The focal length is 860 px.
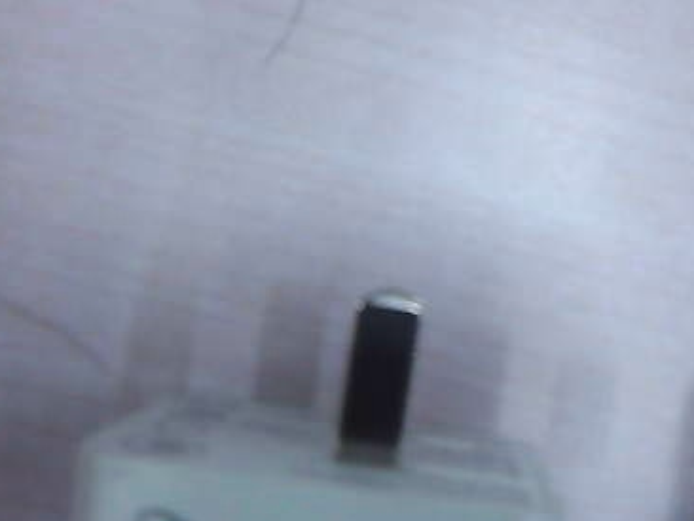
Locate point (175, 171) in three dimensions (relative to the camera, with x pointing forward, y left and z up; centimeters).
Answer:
(11.2, 2.2, 1.1)

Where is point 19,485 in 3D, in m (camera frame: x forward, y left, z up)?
(0.115, 0.043, -0.030)

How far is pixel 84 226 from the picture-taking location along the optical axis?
113 mm

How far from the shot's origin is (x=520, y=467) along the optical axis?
0.104 metres

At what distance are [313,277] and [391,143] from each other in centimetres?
2.0

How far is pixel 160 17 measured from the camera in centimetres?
11.2

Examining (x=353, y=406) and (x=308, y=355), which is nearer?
(x=353, y=406)

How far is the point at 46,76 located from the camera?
114 mm

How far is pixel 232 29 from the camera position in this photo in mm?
111

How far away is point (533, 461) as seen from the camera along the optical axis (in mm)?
107

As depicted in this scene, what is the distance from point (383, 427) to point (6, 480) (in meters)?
0.056

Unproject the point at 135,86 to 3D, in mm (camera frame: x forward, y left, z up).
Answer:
(113, 27, 22)

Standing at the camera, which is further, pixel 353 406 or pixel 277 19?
pixel 277 19

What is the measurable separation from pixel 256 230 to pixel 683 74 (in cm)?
5.7

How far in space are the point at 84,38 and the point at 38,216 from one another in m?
0.024

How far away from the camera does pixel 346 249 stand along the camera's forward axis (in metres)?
0.110

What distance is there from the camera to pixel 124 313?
11.3cm

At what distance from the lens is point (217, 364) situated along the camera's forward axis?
11.2cm

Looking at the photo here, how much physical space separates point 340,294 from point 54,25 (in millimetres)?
50

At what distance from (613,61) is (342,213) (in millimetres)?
39

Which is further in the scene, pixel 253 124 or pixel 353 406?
pixel 253 124
